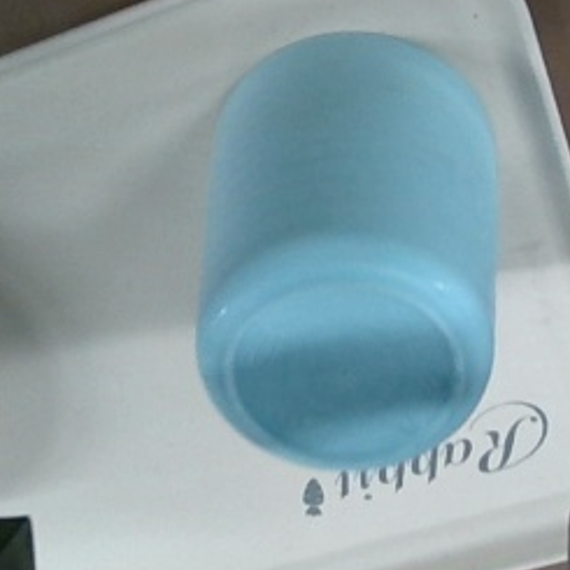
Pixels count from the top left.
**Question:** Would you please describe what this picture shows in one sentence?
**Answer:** A light blue, rounded cup-like container sits with its base facing the camera on a white surface printed with the word "Rabbit" in decorative grey script, which appears upside down.

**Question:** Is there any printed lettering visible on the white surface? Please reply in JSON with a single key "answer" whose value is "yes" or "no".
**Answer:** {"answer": "yes"}

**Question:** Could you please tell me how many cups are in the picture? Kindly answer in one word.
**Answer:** One

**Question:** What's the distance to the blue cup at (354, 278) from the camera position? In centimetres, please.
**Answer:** 15.9

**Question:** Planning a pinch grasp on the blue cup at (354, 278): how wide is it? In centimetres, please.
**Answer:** 6.0

